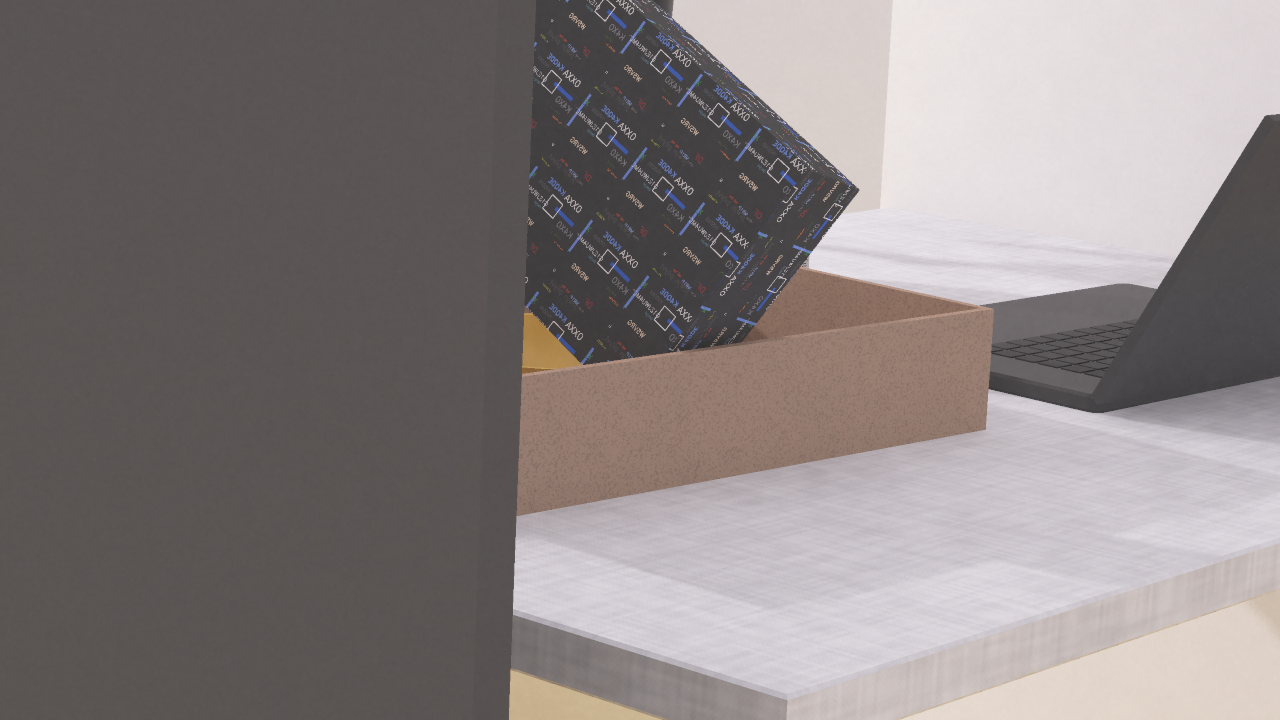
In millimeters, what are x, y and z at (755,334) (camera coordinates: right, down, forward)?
(75, -17, 1982)

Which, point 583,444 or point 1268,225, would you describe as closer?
point 583,444

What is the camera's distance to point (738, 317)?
169.4 centimetres

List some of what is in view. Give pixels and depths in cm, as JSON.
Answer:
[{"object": "laptop", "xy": [1181, 325], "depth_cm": 190.2}]

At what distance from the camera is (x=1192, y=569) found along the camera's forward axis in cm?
156.1

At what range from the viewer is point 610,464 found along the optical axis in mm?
1639

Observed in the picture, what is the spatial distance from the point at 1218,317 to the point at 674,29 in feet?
1.399

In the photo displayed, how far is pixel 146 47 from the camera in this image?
1.238m

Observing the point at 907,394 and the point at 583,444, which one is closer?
the point at 583,444

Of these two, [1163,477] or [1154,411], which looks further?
[1154,411]

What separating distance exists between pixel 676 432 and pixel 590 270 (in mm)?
108

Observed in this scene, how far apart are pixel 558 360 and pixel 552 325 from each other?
171 mm

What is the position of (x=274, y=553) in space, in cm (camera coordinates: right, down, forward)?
(-14.7, 7.8, 122.3)

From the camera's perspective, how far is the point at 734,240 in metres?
1.657

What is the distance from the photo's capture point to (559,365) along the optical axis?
1881mm

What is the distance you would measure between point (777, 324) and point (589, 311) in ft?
0.951

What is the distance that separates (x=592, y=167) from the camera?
1.714 meters

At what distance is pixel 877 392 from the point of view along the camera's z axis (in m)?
1.778
